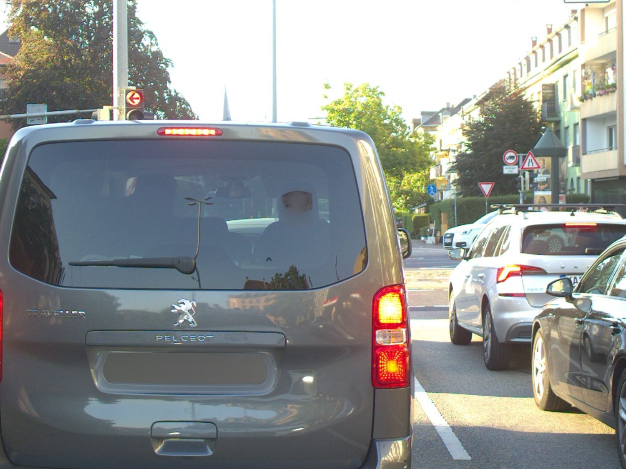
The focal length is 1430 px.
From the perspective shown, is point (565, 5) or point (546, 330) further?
point (565, 5)

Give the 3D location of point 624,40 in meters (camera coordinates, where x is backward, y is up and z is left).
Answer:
(-67.89, 9.17, -14.78)

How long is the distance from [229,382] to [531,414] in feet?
19.5

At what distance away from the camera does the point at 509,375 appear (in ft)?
44.8

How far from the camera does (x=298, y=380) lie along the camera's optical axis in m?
5.58

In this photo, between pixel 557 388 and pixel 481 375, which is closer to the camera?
pixel 557 388

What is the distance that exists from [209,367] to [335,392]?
0.50 m

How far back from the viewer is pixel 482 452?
9330 millimetres

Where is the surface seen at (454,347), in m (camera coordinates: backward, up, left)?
(-16.35, -1.28, -1.62)

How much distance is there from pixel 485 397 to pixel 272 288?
22.1 ft

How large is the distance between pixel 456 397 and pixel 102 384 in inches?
263

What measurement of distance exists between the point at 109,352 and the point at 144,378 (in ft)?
0.58

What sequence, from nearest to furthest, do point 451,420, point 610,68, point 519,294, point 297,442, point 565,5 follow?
1. point 297,442
2. point 451,420
3. point 519,294
4. point 565,5
5. point 610,68

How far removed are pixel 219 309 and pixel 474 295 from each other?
33.9 feet

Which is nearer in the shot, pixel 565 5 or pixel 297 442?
pixel 297 442

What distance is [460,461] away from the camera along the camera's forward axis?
8846 millimetres

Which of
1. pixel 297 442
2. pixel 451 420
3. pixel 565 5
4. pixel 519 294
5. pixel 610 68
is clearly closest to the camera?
pixel 297 442

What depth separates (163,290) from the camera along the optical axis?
5605mm

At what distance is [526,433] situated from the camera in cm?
996

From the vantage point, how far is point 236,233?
556 centimetres

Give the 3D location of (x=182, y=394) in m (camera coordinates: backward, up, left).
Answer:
(-5.55, -0.62, 0.51)

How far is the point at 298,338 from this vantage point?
5.55 m

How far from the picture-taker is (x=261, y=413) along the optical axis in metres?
5.59
